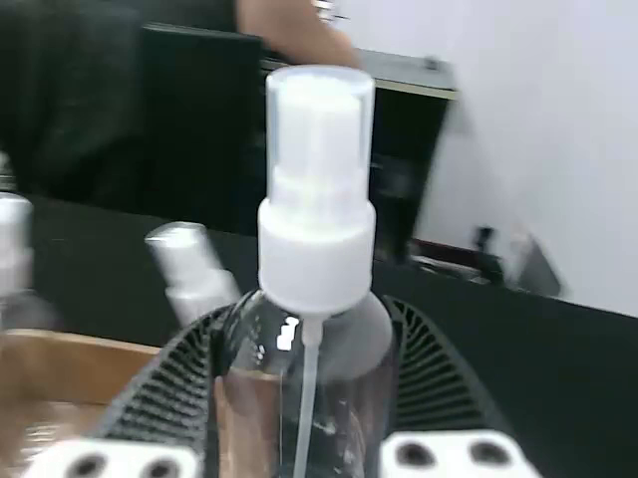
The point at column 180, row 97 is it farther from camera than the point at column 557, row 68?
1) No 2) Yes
1)
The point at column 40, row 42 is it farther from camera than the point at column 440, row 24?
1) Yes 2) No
2)
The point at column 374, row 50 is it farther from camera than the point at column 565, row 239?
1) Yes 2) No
1)
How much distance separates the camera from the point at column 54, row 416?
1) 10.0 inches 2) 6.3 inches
1)
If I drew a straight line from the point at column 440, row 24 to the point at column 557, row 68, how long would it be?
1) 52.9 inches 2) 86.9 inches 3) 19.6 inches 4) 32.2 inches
3)
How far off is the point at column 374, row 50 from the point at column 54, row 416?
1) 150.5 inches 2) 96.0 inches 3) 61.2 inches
3)
